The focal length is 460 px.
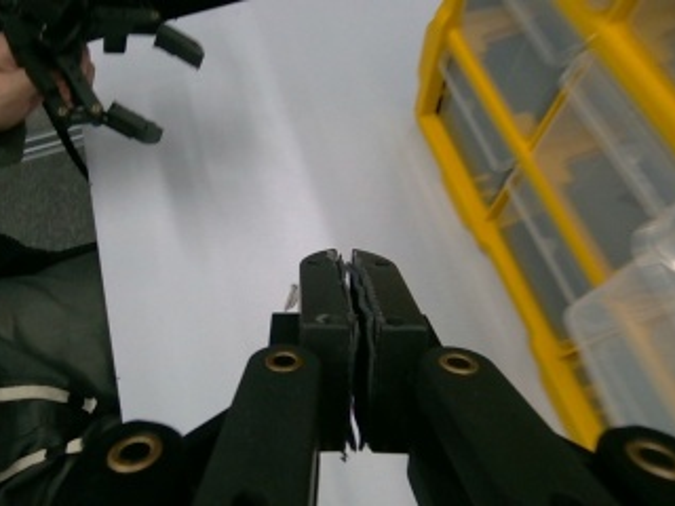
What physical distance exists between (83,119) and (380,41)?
0.343m

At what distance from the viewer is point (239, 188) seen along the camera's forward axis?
44.2cm

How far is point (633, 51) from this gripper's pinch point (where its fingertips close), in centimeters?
19.6

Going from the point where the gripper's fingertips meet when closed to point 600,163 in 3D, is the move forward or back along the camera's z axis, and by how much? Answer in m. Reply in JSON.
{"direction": "forward", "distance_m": 0.142}

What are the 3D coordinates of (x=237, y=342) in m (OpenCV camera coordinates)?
(-0.084, 0.075, 0.378)

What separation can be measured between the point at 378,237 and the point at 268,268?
103 mm

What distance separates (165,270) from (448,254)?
25.3cm

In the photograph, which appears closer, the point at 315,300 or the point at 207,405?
the point at 315,300

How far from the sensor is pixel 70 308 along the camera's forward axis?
0.479 metres

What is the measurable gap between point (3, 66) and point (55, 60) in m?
0.064

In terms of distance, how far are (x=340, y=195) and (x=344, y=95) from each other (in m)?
0.124

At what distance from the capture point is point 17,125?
15.66 inches

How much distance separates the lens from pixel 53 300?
481 mm

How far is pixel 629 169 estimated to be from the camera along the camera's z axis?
8.59 inches

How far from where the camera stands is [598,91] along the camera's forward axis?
232mm

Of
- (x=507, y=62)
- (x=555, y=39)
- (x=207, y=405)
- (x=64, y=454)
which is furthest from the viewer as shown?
(x=64, y=454)

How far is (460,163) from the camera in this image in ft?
1.384

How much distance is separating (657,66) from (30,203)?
53.97 inches

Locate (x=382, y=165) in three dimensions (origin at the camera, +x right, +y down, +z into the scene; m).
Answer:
(0.043, -0.085, 0.452)

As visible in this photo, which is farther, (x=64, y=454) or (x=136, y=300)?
(x=64, y=454)

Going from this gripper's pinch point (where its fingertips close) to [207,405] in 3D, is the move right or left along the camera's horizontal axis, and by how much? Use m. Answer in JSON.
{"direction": "left", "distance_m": 0.102}

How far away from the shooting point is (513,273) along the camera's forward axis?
378mm

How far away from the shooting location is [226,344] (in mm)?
377

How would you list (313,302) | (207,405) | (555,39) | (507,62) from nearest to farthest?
1. (313,302)
2. (555,39)
3. (507,62)
4. (207,405)

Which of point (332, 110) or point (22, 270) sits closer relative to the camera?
point (332, 110)

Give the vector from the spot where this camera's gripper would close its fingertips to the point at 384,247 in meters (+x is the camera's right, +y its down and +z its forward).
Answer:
(0.043, -0.011, 0.302)

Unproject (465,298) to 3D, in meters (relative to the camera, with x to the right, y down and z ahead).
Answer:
(0.106, 0.038, 0.394)
